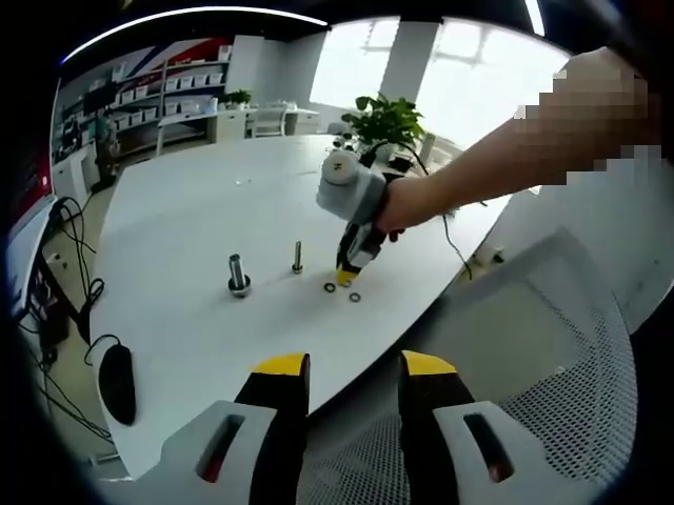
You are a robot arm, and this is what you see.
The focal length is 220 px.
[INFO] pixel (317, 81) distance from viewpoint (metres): 3.379
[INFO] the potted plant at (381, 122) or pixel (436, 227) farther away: potted plant at (381, 122)
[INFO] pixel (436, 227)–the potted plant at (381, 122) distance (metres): 0.672
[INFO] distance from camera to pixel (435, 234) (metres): 0.598
